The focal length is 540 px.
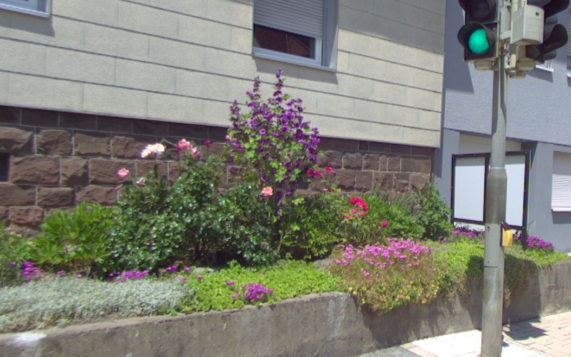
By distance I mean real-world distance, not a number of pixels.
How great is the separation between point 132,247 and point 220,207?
76 centimetres

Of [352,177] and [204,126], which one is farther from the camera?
[352,177]

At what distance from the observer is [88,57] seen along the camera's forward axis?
560 centimetres

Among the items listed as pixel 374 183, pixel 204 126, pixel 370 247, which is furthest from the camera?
pixel 374 183

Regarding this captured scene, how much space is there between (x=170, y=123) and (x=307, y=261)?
2.16 metres

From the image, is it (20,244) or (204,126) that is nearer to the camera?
(20,244)

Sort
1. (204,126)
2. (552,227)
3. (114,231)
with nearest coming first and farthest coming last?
(114,231) < (204,126) < (552,227)

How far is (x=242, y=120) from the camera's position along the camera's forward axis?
5.31m

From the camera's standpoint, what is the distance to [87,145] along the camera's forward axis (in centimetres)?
561

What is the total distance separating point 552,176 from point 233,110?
7226mm

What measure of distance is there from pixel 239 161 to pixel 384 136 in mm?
2734

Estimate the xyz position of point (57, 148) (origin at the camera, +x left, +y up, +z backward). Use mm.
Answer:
(2146, 270, -5492)

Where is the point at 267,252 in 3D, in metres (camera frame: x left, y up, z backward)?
(0.15, -0.62, -4.70)

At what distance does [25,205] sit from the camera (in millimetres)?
5387

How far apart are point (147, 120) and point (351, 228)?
241 cm

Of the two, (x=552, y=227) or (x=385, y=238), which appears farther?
(x=552, y=227)

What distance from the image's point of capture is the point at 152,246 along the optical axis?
14.4ft

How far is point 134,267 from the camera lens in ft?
14.2

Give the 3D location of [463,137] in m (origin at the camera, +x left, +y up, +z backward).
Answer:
(-3.10, 0.69, -9.08)

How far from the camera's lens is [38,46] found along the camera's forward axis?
17.6 feet

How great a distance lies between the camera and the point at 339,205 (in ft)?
18.9

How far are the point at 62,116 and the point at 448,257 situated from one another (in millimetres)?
3919

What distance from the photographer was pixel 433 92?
7.96 m
